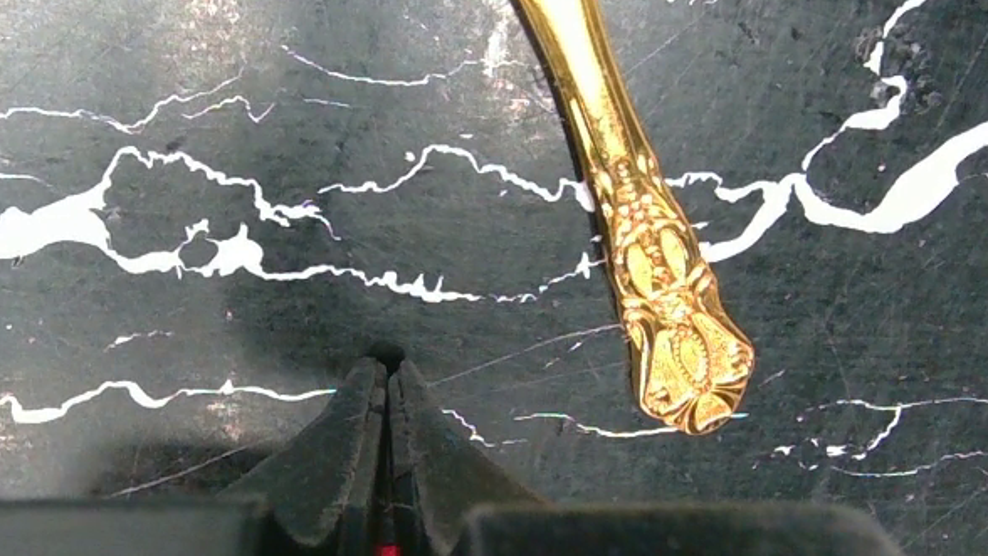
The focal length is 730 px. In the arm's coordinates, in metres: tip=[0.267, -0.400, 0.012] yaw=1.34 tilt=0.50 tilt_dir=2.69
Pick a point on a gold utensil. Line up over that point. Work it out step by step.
Gold utensil: at (694, 356)
Spot straight below the gripper: (384, 368)
Offset right in the picture ≈ 0.066 m
Offset up in the picture ≈ 0.000 m
Picture right, in the arm's axes = (cos(yaw), sin(yaw)) = (cos(1.34), sin(1.34)) = (0.229, 0.973)
Picture up, in the arm's axes = (-sin(yaw), cos(yaw)) = (-0.973, 0.229)
Move = offset right × picture right + offset up × picture up = 0.066 × (0.229, 0.973) + 0.000 × (-0.973, 0.229) = (0.015, 0.064) m
Target = tip + move = (0.267, -0.400) + (0.015, 0.064) = (0.282, -0.336) m
Length of the move = √(0.015² + 0.064²) = 0.066 m
Lined up before the move (within 0.02 m)? 0.066 ≥ 0.02, so no
